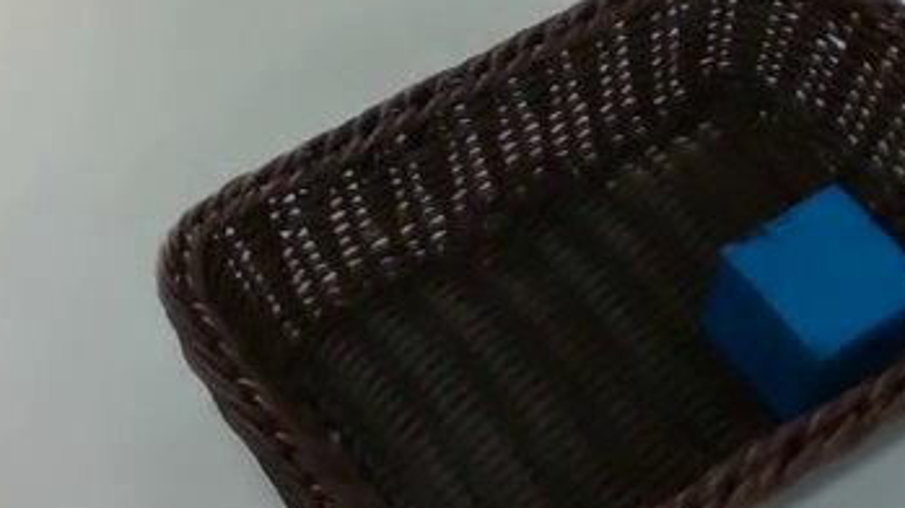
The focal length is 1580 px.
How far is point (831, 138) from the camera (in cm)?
61.6
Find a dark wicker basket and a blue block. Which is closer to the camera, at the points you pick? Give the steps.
Dark wicker basket: at (439, 312), depth: about 58.3 cm
Blue block: at (818, 299), depth: about 51.6 cm
Comparison: 51.6 < 58.3
Closer: blue block
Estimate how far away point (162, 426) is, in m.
0.569
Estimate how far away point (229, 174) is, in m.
0.636
